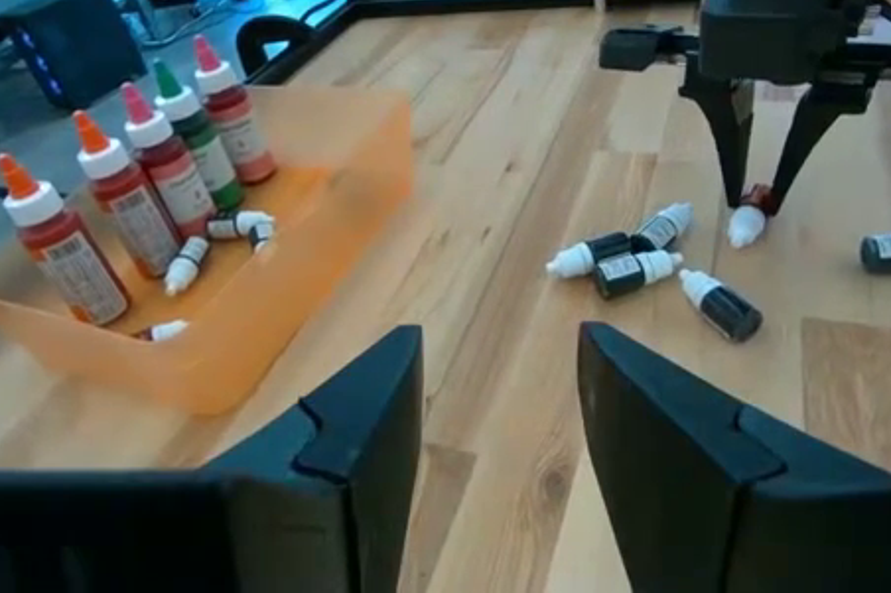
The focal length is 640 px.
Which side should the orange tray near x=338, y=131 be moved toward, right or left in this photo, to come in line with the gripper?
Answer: right
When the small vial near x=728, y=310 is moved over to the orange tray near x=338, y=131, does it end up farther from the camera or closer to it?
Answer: farther
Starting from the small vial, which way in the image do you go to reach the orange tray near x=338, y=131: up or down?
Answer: up
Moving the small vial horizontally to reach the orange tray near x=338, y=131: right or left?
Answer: left
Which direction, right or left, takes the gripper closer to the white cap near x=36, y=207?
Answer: left
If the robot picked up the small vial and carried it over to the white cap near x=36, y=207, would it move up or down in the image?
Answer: up
